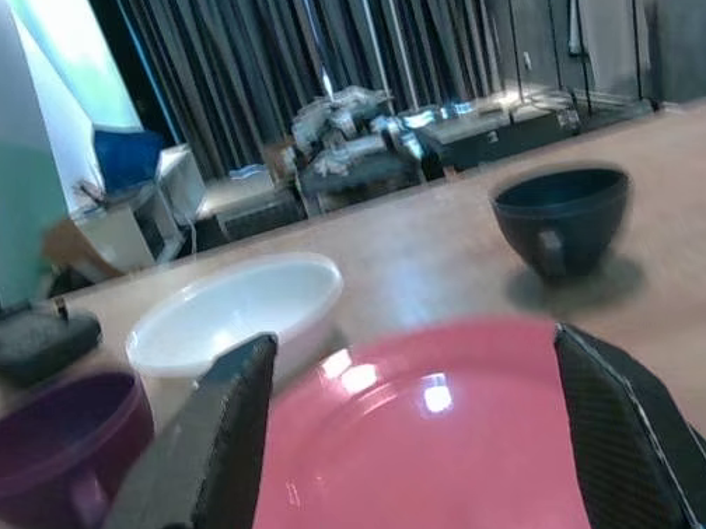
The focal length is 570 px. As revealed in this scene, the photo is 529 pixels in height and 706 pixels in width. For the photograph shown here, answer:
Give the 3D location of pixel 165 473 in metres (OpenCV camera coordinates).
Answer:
(-0.023, 0.026, 0.070)

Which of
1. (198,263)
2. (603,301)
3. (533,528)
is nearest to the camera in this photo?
(533,528)

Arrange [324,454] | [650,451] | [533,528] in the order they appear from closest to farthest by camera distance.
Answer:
1. [650,451]
2. [533,528]
3. [324,454]

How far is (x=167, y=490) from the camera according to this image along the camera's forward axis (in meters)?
0.07

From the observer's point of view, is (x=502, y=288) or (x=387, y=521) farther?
(x=502, y=288)

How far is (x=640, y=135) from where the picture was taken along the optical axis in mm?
680

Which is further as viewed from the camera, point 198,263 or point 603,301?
point 198,263

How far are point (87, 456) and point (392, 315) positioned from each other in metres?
0.23

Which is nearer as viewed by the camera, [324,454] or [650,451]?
[650,451]

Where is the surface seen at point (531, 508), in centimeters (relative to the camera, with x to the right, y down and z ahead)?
(7.2, 9.9, 22.7)

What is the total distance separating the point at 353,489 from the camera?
0.26 metres

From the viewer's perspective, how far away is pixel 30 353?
0.46 m

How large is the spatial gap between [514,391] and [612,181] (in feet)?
0.60

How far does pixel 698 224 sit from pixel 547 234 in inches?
6.00

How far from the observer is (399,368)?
32.7 cm

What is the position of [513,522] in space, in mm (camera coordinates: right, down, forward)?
(64, 103, 223)

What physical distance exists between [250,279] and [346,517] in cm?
23.3

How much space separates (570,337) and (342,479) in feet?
0.64

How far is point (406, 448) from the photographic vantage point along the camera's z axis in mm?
279

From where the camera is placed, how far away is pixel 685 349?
0.953 feet

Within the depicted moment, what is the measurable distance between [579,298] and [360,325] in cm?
15.1

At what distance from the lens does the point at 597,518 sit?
0.09 metres

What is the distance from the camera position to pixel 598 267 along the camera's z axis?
396mm
